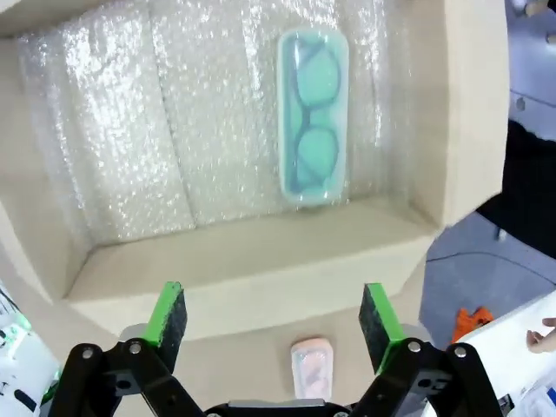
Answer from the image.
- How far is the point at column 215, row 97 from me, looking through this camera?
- 26.4 cm
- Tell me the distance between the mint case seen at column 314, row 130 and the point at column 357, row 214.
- 9.2 cm
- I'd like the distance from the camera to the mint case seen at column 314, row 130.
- 26.5 cm
